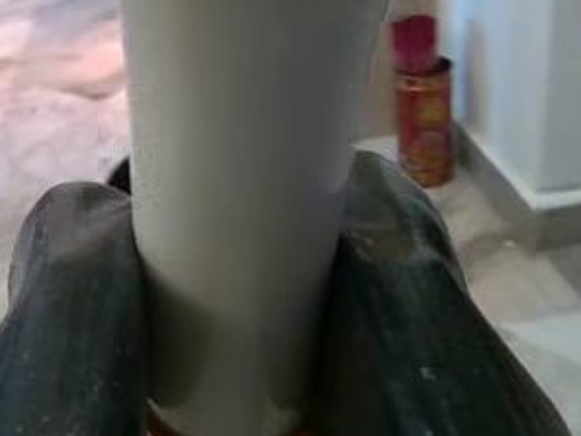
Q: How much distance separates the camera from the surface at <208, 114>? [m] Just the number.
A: 0.065
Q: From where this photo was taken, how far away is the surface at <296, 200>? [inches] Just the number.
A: 2.8
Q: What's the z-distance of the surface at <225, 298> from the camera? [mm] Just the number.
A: 77
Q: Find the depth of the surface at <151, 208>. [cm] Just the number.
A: 7.4
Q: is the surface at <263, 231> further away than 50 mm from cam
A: yes
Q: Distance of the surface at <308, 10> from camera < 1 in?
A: no
